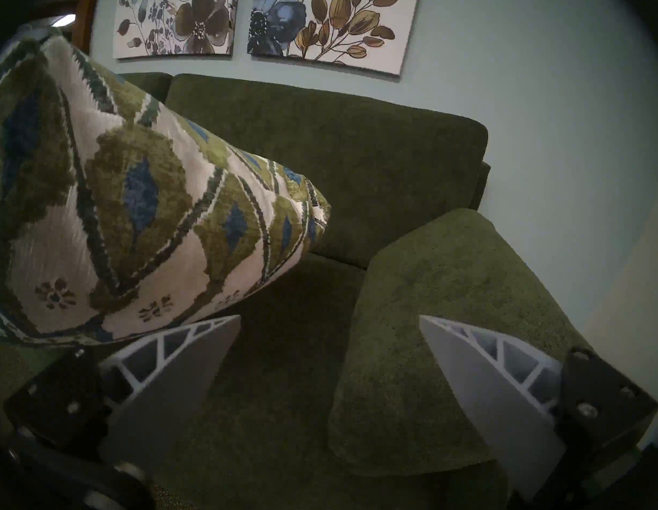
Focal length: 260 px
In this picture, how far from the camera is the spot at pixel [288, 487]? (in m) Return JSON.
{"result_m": 0.271}
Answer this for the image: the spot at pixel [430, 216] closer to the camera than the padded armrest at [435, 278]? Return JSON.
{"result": false}
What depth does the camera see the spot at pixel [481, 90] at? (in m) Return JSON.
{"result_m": 0.807}
